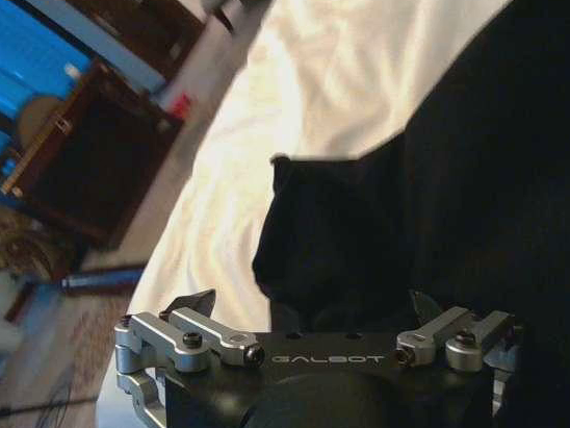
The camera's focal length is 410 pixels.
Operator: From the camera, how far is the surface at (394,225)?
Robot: Approx. 24.5 cm
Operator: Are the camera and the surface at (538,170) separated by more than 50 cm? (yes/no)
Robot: No
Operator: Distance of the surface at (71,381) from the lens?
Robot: Approx. 222.1 cm
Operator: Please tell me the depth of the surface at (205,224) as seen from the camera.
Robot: Approx. 46.3 cm
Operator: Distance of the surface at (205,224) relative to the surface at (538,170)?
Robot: Approx. 34.5 cm
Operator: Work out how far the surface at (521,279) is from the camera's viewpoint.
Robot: Approx. 17.5 cm
